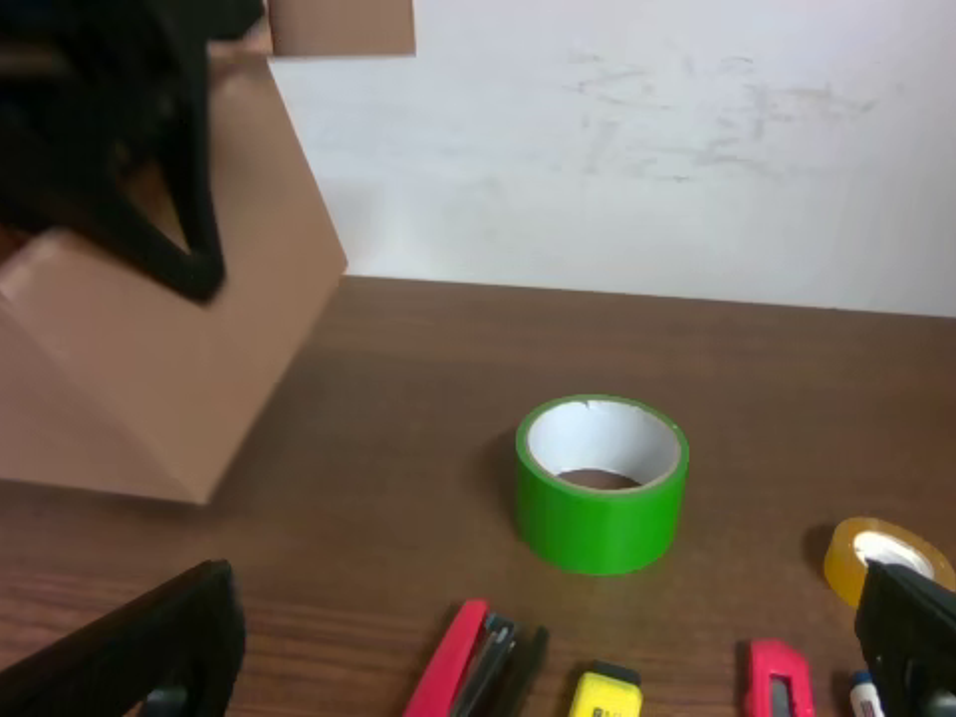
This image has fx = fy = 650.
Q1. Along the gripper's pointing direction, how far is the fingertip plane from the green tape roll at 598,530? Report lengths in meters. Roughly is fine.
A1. ~0.17m

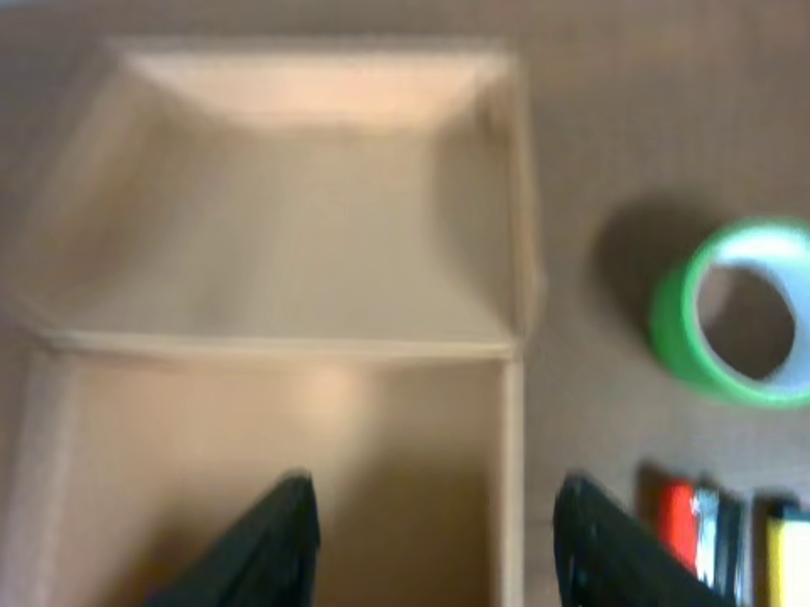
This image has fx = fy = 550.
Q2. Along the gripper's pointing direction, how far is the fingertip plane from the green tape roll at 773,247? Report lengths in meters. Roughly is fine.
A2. ~0.20m

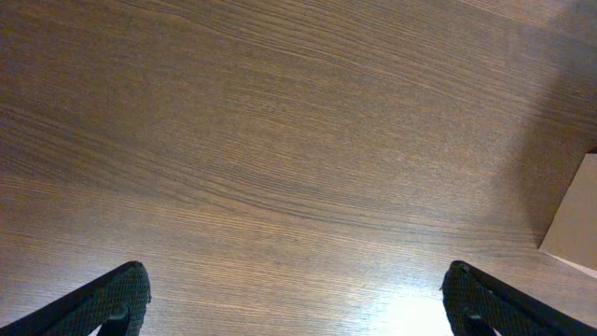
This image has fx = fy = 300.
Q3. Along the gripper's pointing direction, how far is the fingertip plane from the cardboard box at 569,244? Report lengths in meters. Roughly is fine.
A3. ~0.21m

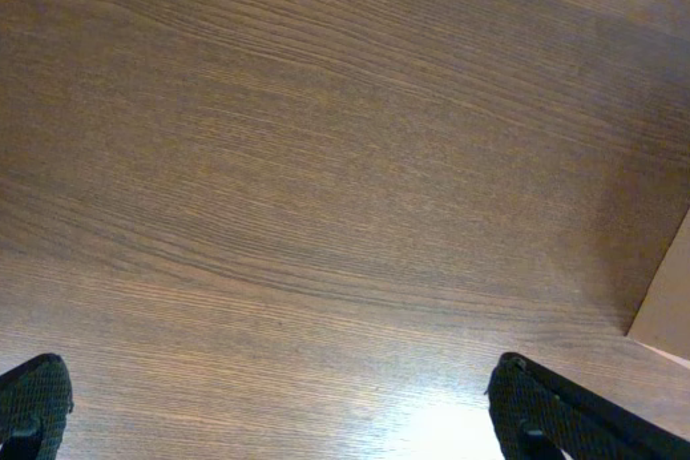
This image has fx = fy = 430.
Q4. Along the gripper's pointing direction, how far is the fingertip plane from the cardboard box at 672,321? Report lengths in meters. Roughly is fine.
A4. ~0.21m

